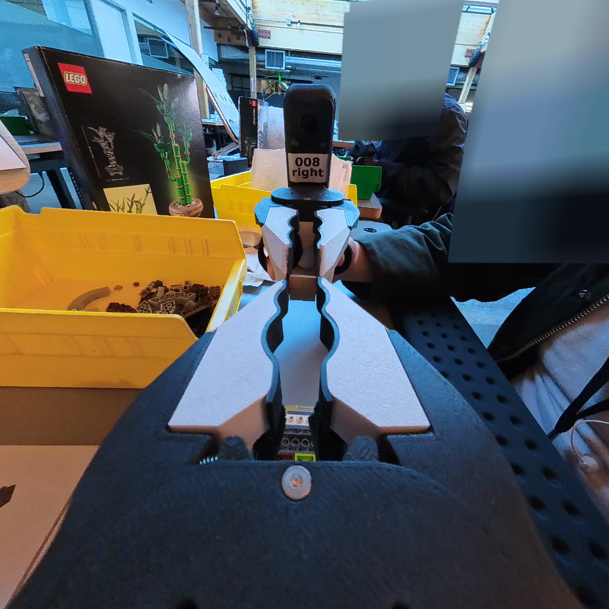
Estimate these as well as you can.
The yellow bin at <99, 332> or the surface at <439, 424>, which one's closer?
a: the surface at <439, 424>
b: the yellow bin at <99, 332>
a

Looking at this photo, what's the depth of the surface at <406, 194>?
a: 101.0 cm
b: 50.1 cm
a

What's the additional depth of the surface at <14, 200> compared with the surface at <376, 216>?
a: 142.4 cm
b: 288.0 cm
a

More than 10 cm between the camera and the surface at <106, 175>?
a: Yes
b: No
a

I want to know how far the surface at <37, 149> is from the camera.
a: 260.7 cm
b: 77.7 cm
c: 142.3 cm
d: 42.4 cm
c

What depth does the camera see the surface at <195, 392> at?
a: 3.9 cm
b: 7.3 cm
b

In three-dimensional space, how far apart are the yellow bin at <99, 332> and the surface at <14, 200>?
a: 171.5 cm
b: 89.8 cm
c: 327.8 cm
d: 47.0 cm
c

